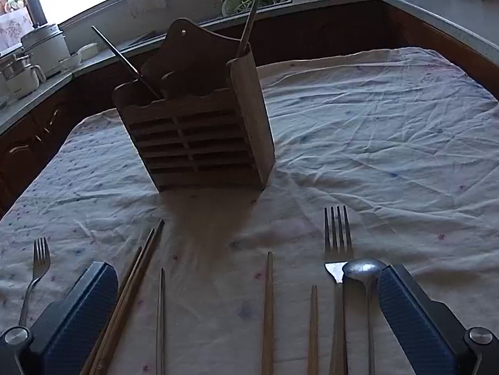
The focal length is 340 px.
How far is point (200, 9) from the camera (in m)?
1.704
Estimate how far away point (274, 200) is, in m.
0.336
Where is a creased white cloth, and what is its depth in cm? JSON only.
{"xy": [446, 191], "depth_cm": 27.3}
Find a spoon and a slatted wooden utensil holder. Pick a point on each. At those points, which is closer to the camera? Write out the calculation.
Spoon: at (361, 270), depth ≈ 23.5 cm
Slatted wooden utensil holder: at (206, 134), depth ≈ 33.8 cm
Comparison: 23.5 < 33.8
Closer to the camera: spoon
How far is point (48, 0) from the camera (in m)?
1.927
